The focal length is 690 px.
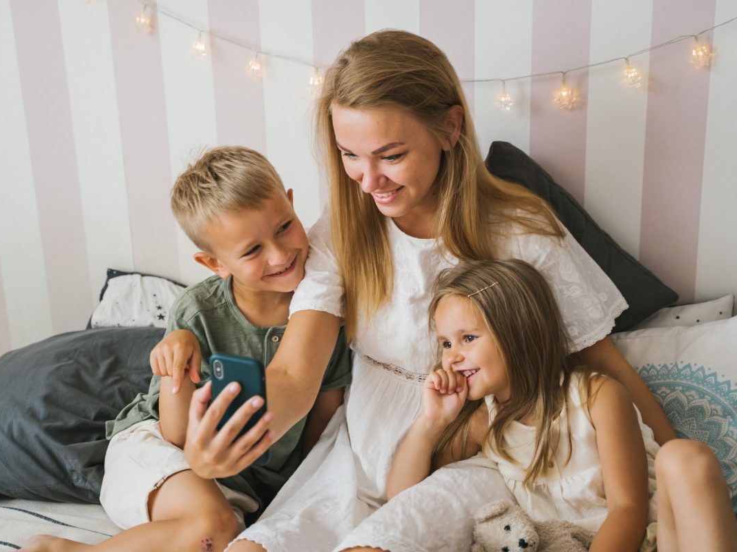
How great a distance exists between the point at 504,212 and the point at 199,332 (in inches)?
26.5

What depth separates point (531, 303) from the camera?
1267 mm

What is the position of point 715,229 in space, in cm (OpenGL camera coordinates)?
(79, 11, -157)

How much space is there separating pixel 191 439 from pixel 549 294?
2.29 feet

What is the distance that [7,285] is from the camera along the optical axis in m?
2.15

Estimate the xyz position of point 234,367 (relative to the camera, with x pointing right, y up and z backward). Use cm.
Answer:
(-20, -14, -104)

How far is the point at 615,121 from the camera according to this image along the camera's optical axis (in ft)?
5.17

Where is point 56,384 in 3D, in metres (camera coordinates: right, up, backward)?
(-0.73, -0.25, -1.61)

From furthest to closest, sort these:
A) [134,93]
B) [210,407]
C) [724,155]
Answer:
1. [134,93]
2. [724,155]
3. [210,407]

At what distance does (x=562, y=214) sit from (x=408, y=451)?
66cm

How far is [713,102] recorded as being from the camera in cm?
150

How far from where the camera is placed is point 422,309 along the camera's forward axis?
4.56 ft

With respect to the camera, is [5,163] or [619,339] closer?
[619,339]

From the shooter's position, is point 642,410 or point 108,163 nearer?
point 642,410

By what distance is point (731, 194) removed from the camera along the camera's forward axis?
5.05ft

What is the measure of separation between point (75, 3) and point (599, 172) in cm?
147

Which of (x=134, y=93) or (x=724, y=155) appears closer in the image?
(x=724, y=155)

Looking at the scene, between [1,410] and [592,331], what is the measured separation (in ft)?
4.26

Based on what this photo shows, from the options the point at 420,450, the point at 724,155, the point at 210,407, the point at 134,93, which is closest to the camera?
the point at 210,407

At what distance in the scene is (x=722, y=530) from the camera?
95cm

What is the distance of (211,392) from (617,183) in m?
1.06

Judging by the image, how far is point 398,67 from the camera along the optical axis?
3.97 ft

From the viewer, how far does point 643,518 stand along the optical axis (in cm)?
112
